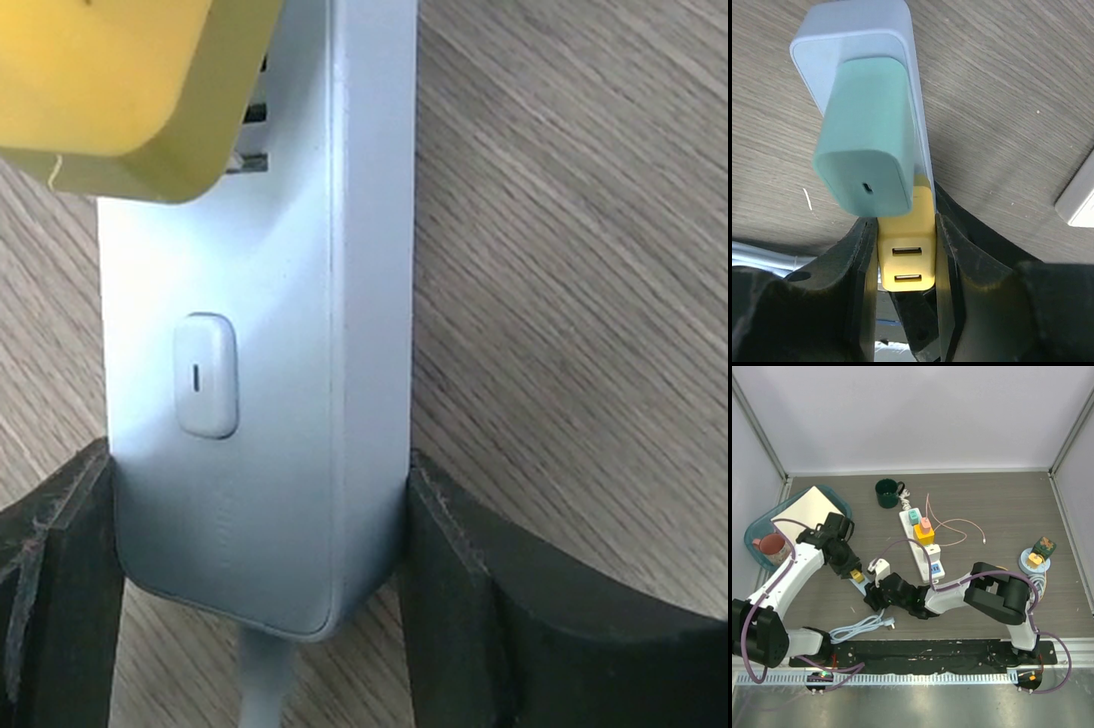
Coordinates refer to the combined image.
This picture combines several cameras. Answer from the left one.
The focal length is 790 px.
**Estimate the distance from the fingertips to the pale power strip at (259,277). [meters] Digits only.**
0.050

